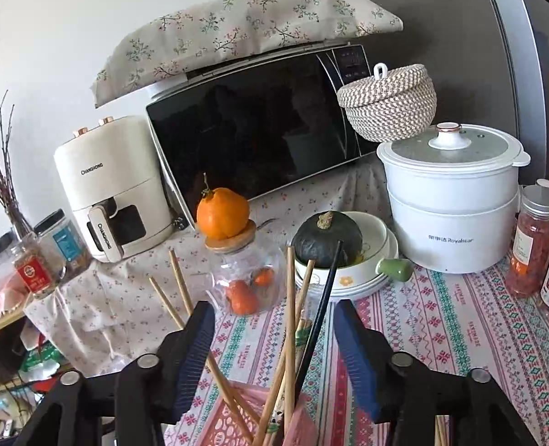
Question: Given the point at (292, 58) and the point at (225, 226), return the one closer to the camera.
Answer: point at (225, 226)

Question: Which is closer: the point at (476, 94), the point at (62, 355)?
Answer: point at (476, 94)

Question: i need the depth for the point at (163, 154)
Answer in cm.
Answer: 45.4

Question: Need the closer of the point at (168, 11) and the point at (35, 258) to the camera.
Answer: point at (35, 258)

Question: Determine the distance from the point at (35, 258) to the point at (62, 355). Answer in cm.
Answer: 28.6

